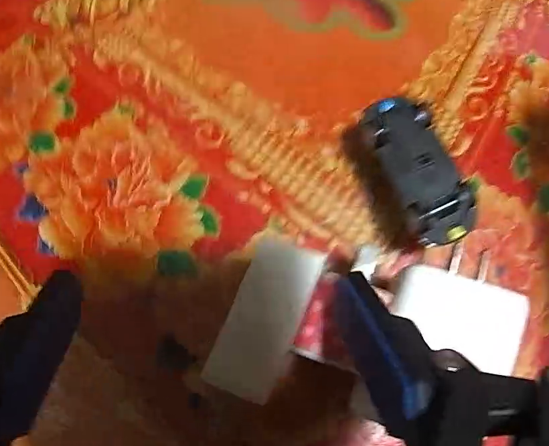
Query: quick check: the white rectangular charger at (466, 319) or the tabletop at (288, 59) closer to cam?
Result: The white rectangular charger is closer.
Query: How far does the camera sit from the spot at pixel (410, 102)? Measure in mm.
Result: I'd say 168 millimetres.
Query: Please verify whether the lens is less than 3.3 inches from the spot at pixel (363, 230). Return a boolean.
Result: False
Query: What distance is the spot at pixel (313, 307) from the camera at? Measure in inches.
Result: About 5 inches from the camera.
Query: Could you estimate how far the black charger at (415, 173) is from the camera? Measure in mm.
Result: Approximately 158 millimetres.
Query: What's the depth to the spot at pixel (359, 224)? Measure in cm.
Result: The depth is 18 centimetres.
